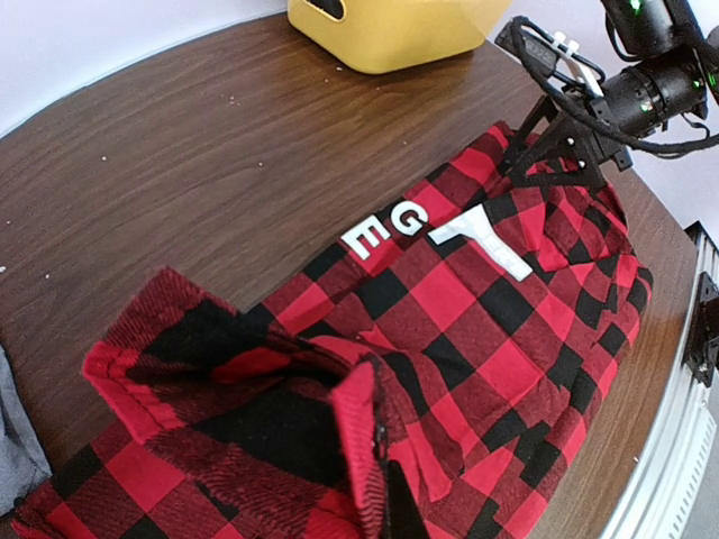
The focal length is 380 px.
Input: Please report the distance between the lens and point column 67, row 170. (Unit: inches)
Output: around 10.5 inches
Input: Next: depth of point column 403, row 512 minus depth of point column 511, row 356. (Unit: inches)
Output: around -7.7 inches
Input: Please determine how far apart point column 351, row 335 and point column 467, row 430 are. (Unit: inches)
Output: around 4.1 inches
